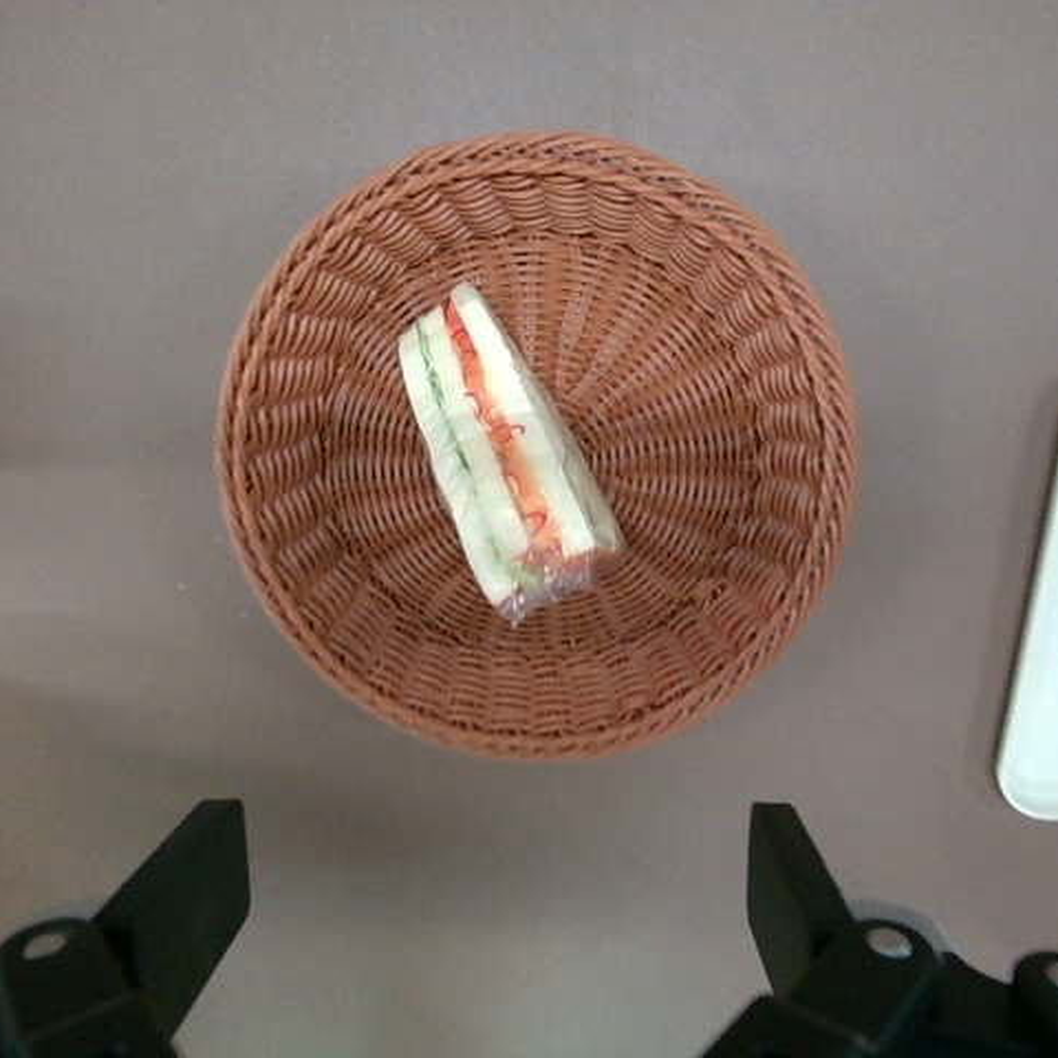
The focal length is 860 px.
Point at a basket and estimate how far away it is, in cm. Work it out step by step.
Location: (673, 329)
Opposite edges: (219, 446), (854, 446)
Apparent span = 854 − 219 = 635 px
Physical span ≈ 28.8 cm
Depth = focal length × physical span / apparent span = 860 × 28.8 / 635 = 39.0 cm
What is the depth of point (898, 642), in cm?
47.5
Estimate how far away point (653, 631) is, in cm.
45.9
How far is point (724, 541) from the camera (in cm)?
44.6
